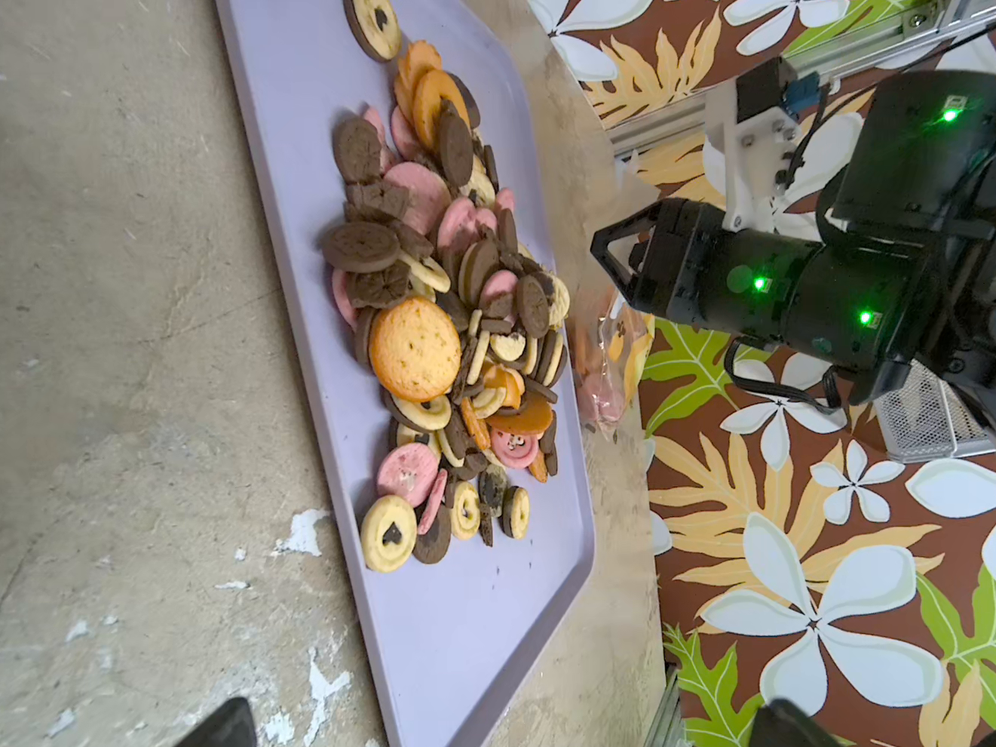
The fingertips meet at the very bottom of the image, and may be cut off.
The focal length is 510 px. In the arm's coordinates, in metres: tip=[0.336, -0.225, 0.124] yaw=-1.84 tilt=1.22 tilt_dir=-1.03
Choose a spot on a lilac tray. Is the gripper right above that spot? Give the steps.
Lilac tray: at (459, 623)
Where the gripper would land: (167, 687)
Error right in the image ≈ 0.144 m
Error up in the image ≈ 0.012 m
Image right, in the arm's axes = (cos(yaw), sin(yaw)) = (cos(-1.84), sin(-1.84)) = (-0.266, -0.964)
Image up, in the arm's axes = (-sin(yaw), cos(yaw)) = (0.964, -0.266)
Move = error right × image right + error up × image up = 0.144 × (-0.266, -0.964) + 0.012 × (0.964, -0.266) = (-0.027, -0.142) m
New position = tip + move = (0.336, -0.225) + (-0.027, -0.142) = (0.309, -0.367) m
Length of the move = √((-0.027)² + (-0.142)²) = 0.145 m
Lined up (within 0.02 m)? 0.145 ≥ 0.02, so no
